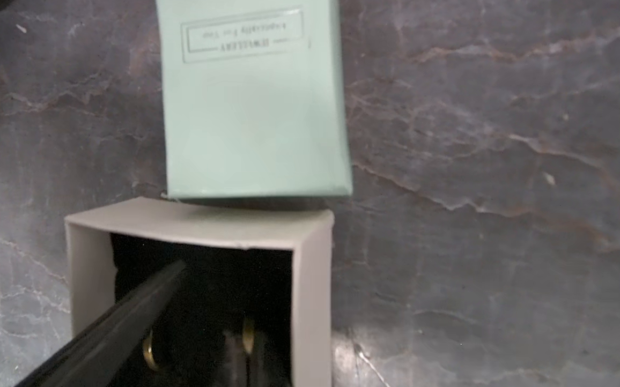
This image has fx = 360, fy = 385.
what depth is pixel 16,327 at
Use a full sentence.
As far as I can tell, pixel 16,327 is 5.6 inches from the camera.

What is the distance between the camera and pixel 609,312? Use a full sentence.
Pixel 609,312 appears at a camera distance of 4.8 inches.

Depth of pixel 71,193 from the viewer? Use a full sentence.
The estimated depth of pixel 71,193 from the camera is 5.1 inches.

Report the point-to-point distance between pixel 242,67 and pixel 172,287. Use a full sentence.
Between pixel 242,67 and pixel 172,287, the distance is 2.2 inches.

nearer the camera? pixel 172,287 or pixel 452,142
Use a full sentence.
Comparing pixel 172,287 with pixel 452,142, the nearer to the camera is pixel 172,287.

